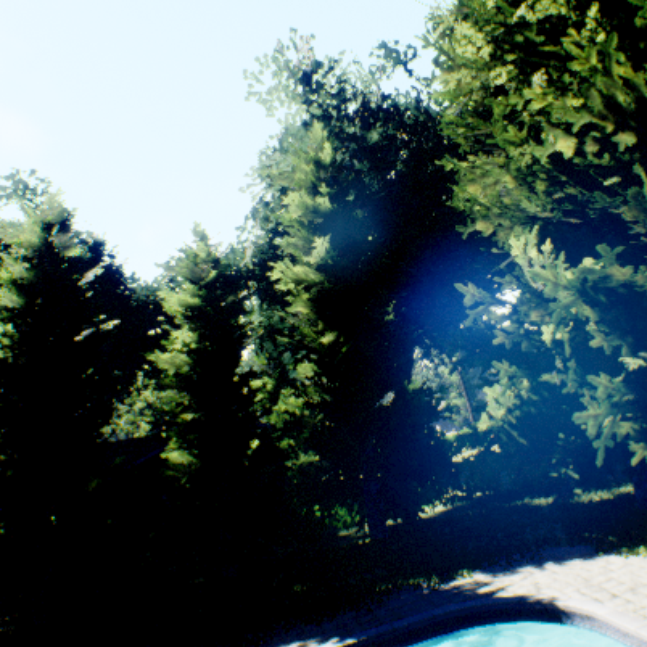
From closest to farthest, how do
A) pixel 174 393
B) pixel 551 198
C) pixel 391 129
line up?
pixel 551 198 < pixel 174 393 < pixel 391 129

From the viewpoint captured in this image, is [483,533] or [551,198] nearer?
[551,198]

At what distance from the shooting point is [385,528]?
19.6 meters

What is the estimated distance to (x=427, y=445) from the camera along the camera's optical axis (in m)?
20.0

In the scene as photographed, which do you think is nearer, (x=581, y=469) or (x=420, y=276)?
(x=581, y=469)

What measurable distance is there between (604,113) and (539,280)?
4.56 m

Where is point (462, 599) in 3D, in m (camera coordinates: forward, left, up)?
(11.48, -3.06, -5.84)

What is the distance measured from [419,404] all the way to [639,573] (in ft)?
28.4

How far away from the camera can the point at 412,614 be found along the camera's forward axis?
448 inches

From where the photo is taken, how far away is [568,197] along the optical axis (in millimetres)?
14452

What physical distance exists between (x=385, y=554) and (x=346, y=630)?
5558mm

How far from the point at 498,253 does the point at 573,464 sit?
7.25 metres

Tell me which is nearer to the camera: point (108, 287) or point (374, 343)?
point (374, 343)

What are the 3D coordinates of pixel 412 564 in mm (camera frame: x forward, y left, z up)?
(14888, -2574, -6545)

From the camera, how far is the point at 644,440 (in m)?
10.9

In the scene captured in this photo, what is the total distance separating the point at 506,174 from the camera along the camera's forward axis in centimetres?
1682

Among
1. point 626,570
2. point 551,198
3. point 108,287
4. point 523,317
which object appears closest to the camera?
point 626,570

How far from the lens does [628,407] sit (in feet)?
36.2

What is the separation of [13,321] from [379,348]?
472 inches

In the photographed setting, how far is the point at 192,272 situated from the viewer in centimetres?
2033

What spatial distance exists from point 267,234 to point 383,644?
25.2m

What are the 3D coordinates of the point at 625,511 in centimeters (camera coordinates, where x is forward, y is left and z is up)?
(1527, -920, -565)

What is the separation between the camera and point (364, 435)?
1966cm
